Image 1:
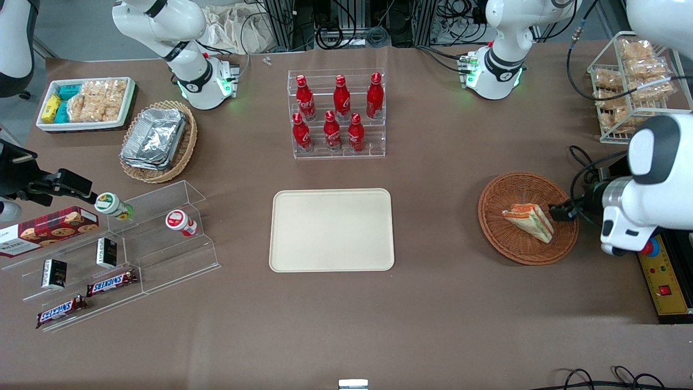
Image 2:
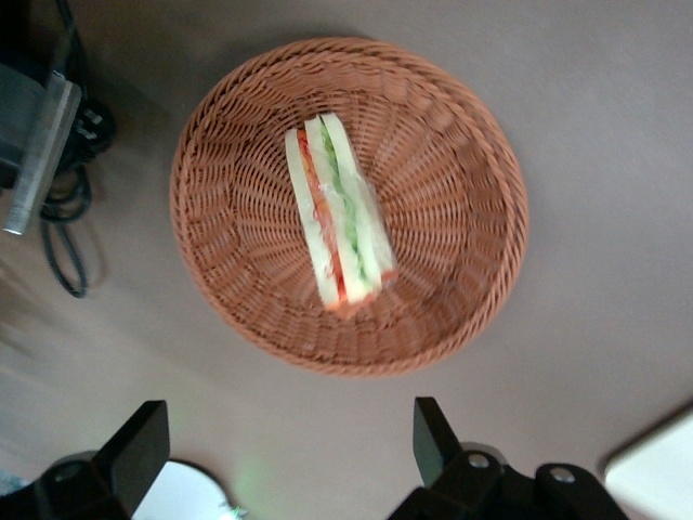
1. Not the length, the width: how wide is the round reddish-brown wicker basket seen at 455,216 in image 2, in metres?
0.284 metres
